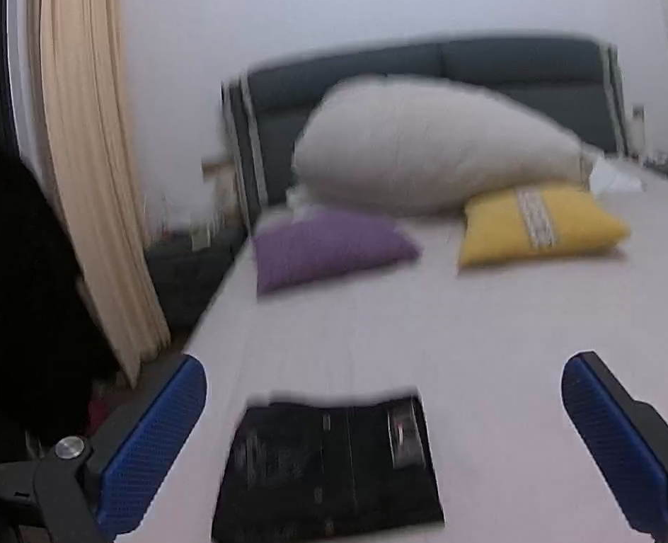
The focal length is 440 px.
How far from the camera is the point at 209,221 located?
84.73 inches

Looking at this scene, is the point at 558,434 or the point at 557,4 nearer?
the point at 558,434

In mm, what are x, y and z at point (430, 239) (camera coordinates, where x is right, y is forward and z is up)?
(293, 1306, 95)

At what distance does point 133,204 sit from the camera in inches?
81.12

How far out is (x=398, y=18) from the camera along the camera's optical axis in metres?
1.936

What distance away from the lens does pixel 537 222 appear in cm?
102.7

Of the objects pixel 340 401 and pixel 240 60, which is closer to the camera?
pixel 340 401

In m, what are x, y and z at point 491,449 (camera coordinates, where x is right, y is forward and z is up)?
(0.181, 0.467, -0.218)

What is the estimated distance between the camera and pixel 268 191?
2090mm

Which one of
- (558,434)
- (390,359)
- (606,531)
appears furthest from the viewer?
(390,359)

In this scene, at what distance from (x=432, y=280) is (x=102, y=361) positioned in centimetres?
103.6

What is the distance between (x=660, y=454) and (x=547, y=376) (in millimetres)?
580

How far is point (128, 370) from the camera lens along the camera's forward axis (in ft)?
6.139

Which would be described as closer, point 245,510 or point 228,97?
point 245,510

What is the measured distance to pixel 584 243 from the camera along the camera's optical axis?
957 millimetres

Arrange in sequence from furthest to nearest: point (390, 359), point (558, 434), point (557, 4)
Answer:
1. point (557, 4)
2. point (390, 359)
3. point (558, 434)

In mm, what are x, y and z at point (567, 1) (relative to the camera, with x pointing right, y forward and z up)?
(1324, 1894, 1541)

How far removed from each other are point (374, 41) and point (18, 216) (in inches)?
70.46

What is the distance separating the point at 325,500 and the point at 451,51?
216.5 cm

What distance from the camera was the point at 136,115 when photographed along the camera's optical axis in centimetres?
205.0

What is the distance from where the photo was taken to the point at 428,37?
1971 mm

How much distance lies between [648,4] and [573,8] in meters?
0.676

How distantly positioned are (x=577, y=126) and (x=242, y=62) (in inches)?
74.30
